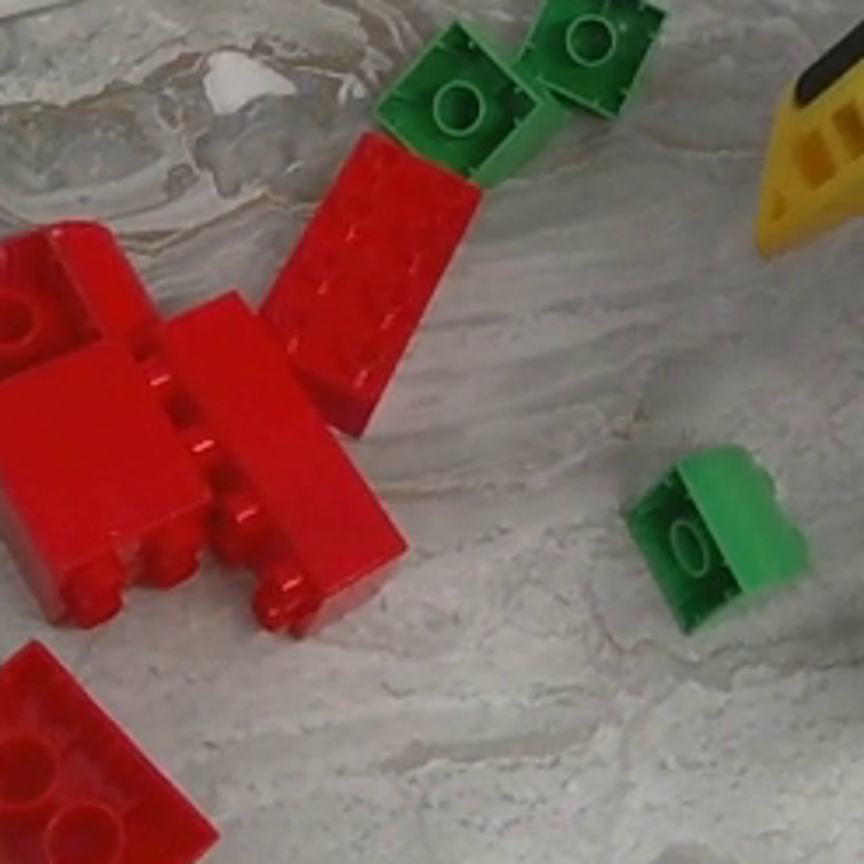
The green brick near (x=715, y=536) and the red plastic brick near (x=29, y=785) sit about 0.139 m from each other.
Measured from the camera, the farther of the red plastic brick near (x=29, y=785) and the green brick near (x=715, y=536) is the green brick.
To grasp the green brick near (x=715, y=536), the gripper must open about 0.033 m.
